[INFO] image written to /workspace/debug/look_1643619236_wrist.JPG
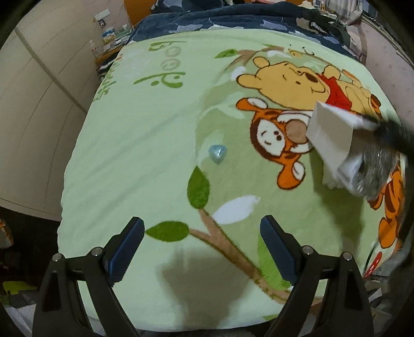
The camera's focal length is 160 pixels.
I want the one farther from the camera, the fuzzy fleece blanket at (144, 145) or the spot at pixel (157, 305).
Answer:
The fuzzy fleece blanket at (144, 145), I'd say.
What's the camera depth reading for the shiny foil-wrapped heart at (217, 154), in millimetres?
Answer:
Close to 335 mm.
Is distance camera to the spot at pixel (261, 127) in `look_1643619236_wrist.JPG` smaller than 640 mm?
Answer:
yes
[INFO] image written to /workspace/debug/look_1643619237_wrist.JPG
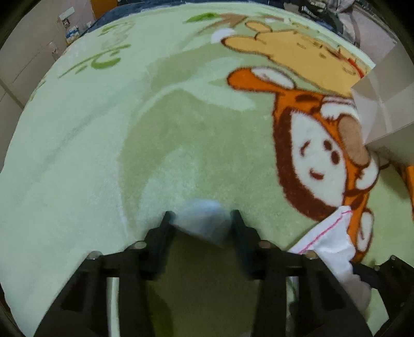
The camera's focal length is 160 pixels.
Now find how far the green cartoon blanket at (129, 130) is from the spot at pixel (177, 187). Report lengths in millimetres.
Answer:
Approximately 70 mm.
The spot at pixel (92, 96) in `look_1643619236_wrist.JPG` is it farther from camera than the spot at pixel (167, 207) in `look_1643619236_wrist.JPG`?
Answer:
yes
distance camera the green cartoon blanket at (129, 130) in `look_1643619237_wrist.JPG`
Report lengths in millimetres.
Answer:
About 127 mm.
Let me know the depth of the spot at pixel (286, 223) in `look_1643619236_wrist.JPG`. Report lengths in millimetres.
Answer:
282 mm from the camera.
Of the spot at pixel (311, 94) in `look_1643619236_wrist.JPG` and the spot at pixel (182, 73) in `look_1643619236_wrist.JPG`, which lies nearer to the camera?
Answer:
The spot at pixel (311, 94) in `look_1643619236_wrist.JPG`, it seems.
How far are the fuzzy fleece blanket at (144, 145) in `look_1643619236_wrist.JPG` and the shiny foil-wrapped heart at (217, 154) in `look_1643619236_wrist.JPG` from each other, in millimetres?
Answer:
Looks like 186 mm.
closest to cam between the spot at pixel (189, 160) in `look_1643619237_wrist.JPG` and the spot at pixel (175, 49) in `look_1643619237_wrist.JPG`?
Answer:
The spot at pixel (189, 160) in `look_1643619237_wrist.JPG` is closer to the camera.
